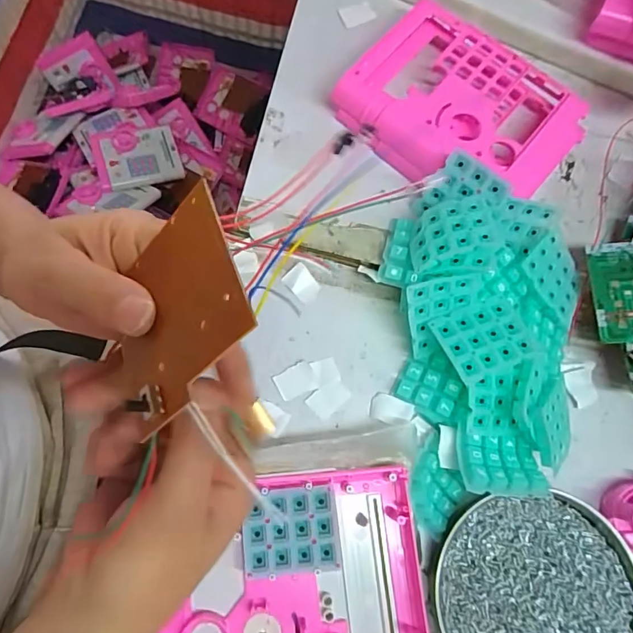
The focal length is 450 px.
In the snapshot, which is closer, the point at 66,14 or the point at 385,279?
the point at 385,279

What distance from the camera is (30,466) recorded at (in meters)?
0.33

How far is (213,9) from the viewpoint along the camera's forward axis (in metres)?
1.02

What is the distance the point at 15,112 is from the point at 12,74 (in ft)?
0.23

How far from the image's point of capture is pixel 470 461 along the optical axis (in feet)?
1.05

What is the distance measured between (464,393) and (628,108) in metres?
0.30

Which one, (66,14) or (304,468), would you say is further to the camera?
(66,14)

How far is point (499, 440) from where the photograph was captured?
1.083 feet

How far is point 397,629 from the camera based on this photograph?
0.929 feet

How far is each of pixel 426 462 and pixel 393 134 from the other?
0.822 ft

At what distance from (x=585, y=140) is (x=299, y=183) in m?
0.36

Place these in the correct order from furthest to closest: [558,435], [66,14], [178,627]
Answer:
[66,14]
[558,435]
[178,627]

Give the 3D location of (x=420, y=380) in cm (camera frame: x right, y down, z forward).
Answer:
(7.4, 4.9, 34.6)

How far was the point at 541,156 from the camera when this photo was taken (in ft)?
1.25

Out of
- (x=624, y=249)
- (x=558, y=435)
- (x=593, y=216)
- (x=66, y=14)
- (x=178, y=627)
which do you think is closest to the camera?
(x=178, y=627)

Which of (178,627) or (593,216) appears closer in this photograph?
(178,627)

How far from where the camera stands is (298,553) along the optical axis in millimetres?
279

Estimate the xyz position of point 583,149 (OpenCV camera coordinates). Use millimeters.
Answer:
(222, -140, 420)

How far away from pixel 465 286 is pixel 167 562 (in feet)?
0.84

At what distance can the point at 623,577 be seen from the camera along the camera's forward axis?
12.75 inches

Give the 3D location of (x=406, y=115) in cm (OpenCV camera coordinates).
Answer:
(6.7, -15.5, 36.9)

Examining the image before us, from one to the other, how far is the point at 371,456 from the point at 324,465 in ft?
0.11

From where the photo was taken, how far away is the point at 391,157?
1.249 feet
